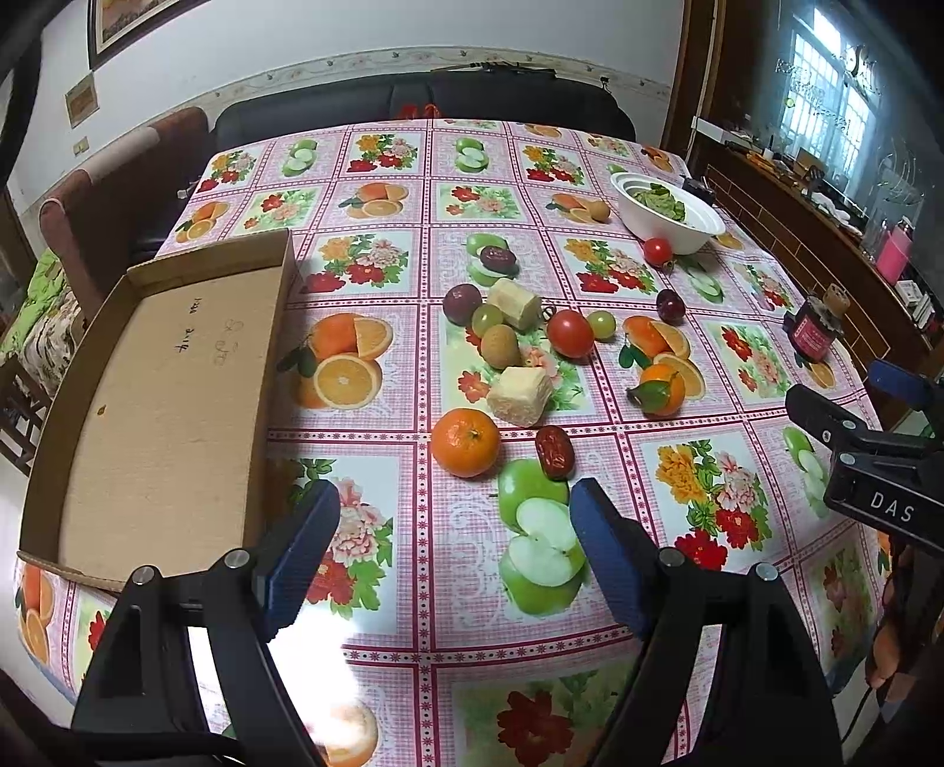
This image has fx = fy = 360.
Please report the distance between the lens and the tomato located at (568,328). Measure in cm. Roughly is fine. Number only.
23
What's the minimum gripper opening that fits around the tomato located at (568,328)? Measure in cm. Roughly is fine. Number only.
4
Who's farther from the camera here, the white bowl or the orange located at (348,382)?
white bowl
